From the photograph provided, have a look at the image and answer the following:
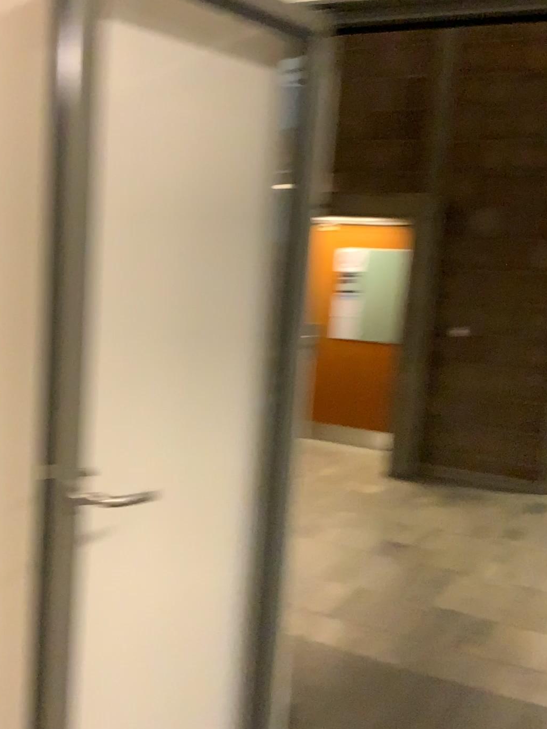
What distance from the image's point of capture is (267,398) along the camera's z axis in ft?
7.22

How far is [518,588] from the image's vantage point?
4.32 m

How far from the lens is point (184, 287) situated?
78.8 inches

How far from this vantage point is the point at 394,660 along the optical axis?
337 cm

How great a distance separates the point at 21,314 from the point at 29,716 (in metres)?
0.87

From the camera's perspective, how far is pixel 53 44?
70.6 inches

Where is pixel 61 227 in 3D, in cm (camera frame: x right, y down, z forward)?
(-39, -25, 158)

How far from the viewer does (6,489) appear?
1.98 meters

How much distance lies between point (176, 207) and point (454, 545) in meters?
3.56

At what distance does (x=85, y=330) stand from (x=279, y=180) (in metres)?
0.76

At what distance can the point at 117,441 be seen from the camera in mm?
1920

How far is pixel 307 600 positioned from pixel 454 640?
2.31 ft

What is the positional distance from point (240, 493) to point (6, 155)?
101cm

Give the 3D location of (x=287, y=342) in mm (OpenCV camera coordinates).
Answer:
(35, -54, 2117)

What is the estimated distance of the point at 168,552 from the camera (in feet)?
6.78

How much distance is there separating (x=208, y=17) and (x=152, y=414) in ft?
3.00

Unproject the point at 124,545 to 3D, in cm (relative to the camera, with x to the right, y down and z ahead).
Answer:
(-35, 42, 197)

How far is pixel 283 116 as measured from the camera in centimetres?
215
